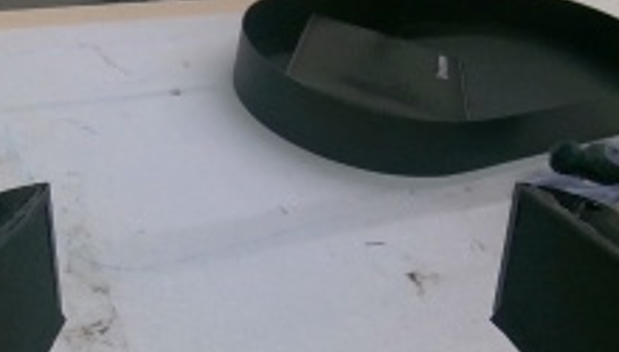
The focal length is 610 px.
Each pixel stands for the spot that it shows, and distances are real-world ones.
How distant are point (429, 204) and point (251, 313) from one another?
0.361 ft

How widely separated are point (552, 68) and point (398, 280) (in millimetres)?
279

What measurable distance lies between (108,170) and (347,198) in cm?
10.3

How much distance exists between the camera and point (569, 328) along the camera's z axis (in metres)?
0.091

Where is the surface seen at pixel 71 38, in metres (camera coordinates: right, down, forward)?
(-0.137, -0.080, 0.342)

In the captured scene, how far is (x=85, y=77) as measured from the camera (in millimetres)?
307

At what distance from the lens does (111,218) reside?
225mm

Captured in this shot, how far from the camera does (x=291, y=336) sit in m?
0.199

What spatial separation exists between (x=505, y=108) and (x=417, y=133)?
0.398 feet

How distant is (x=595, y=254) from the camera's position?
0.286ft

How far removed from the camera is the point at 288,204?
25.7 centimetres

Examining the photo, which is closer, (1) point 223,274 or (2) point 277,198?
(1) point 223,274

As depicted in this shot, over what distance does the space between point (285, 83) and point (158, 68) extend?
0.283 ft

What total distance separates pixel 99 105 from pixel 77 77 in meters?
0.030

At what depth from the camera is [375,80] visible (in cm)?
33.6

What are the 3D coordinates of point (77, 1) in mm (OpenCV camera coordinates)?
(-766, -577, 1965)

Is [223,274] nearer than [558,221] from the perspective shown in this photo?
No

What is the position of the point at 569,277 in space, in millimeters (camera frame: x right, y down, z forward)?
(37, 15, 92)

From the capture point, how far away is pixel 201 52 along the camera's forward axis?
0.359 metres

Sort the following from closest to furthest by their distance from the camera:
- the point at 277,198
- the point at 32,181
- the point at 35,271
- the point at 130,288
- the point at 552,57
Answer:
the point at 35,271
the point at 130,288
the point at 32,181
the point at 277,198
the point at 552,57

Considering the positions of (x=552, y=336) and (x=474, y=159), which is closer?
(x=552, y=336)

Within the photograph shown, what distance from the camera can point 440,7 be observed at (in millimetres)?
457

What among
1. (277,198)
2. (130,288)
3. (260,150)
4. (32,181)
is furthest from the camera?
(260,150)
